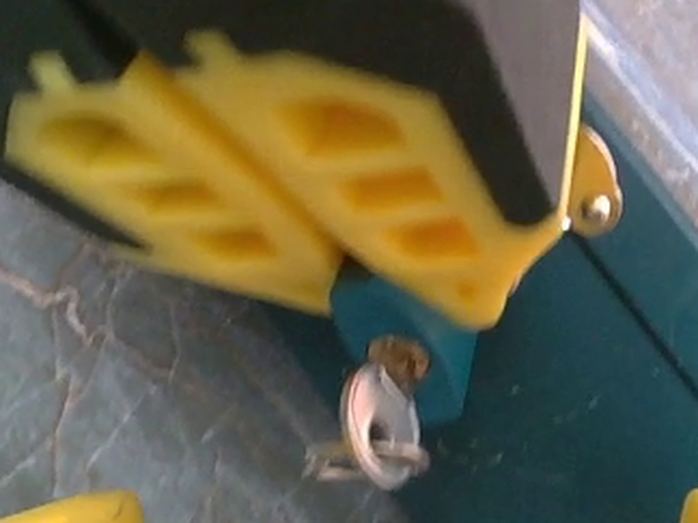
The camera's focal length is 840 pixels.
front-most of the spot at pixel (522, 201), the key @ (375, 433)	the spot at pixel (522, 201)
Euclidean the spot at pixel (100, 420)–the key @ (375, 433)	106 mm
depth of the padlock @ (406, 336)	105 mm
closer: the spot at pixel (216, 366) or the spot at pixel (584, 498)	the spot at pixel (584, 498)
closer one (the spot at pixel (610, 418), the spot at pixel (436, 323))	the spot at pixel (436, 323)
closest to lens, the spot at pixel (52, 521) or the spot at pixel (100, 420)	the spot at pixel (52, 521)
